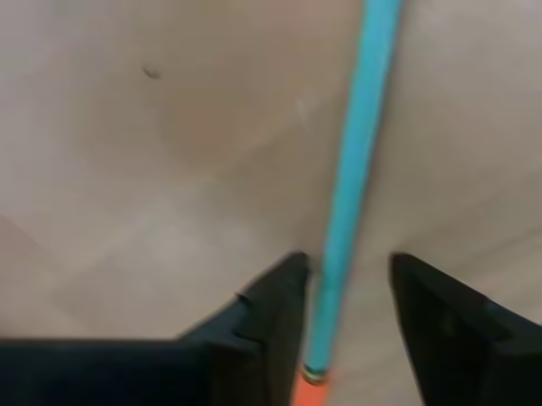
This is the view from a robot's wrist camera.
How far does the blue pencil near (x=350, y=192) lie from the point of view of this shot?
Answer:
98mm
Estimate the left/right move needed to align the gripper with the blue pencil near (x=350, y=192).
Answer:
left by 3mm
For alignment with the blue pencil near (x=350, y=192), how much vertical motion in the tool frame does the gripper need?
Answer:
up by 25mm
